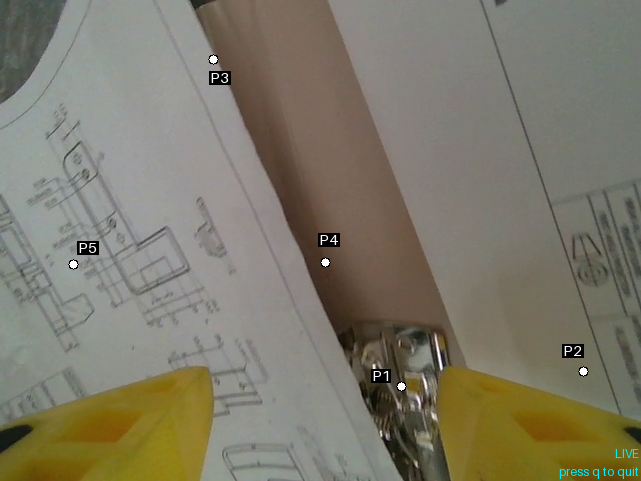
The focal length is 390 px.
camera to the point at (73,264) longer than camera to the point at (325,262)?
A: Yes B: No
A
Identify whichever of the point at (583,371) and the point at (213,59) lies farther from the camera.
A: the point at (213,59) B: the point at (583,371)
A
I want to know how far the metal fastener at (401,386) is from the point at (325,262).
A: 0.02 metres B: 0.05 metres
B
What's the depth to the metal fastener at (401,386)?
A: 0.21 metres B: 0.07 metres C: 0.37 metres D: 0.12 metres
D
